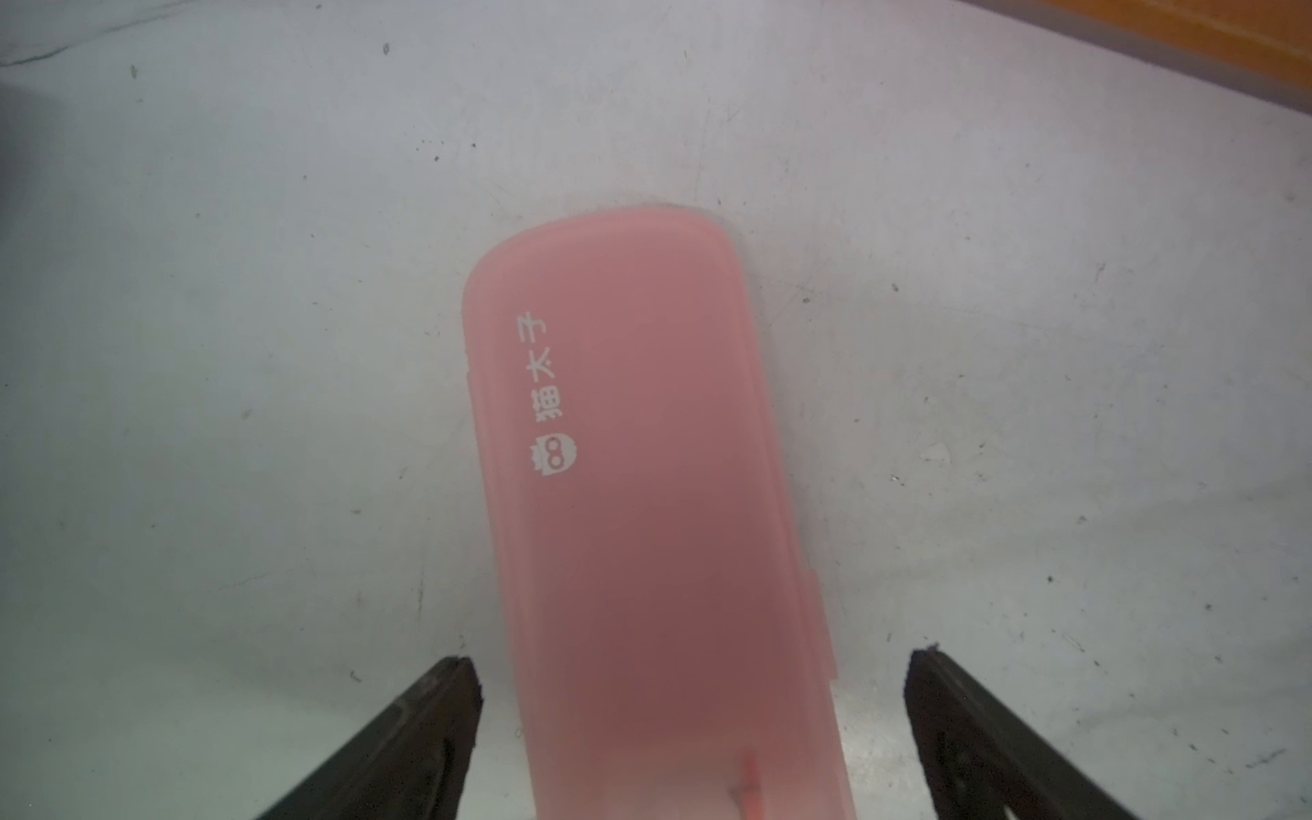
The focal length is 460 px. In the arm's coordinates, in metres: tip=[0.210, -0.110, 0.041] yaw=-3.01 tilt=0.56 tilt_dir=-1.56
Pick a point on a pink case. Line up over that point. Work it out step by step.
Pink case: pixel (672, 650)
Spot straight below the gripper: (668, 623)
Error right in the image ≈ 0.001 m
Error up in the image ≈ -0.006 m
Image right, in the arm's axes = (cos(yaw), sin(yaw)) = (cos(-3.01), sin(-3.01)) = (-0.991, -0.131)
Image up, in the arm's axes = (-sin(yaw), cos(yaw)) = (0.131, -0.991)
Move = error right * image right + error up * image up = 0.001 * (-0.991, -0.131) + (-0.006) * (0.131, -0.991) = (-0.002, 0.006) m
New position = tip + move = (0.210, -0.110) + (-0.002, 0.006) = (0.208, -0.104) m
Length of the move = sqrt((-0.002)^2 + 0.006^2) = 0.006 m
Lined up to begin with (within 0.02 m)? 0.006 < 0.02, so yes
